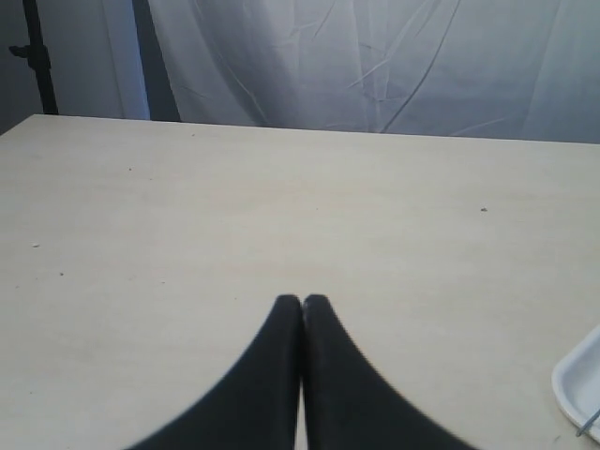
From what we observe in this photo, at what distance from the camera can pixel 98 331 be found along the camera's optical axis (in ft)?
1.13

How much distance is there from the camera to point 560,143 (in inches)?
26.09

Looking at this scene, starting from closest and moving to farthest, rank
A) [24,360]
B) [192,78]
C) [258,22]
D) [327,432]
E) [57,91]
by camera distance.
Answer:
[327,432], [24,360], [258,22], [192,78], [57,91]

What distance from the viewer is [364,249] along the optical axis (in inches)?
17.17

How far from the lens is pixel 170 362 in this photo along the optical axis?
1.061ft

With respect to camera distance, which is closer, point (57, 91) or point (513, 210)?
point (513, 210)

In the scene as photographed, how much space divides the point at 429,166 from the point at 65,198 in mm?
430

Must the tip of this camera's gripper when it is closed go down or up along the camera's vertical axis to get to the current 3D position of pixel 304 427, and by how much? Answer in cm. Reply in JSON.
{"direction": "down", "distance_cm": 1.9}

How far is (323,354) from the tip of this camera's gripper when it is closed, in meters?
0.03

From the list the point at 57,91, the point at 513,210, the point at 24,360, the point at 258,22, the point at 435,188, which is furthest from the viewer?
the point at 57,91

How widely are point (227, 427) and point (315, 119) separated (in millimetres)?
821

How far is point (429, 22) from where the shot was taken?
2.392 ft

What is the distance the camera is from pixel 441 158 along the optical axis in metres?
0.61

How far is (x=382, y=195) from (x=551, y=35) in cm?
43.6

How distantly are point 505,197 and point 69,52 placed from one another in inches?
34.54

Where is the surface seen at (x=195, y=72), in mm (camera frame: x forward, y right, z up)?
(917, -204, 260)

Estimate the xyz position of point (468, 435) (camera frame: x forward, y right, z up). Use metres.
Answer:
(0.284, 0.103, -0.141)

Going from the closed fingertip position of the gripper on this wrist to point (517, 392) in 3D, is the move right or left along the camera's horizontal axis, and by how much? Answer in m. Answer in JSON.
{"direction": "right", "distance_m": 0.145}

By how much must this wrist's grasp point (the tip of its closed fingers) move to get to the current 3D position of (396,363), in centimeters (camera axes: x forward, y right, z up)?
(20.8, 6.7, -8.1)

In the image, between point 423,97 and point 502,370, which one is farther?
point 423,97

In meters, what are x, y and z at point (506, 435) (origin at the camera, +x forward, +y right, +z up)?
(0.285, 0.127, -0.141)

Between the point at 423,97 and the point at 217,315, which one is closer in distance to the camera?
the point at 217,315

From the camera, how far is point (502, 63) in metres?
0.75

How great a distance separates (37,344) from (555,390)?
35.4cm

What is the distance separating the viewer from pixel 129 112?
1.03m

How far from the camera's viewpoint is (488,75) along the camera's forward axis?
766 millimetres

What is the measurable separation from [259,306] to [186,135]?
35.7 centimetres
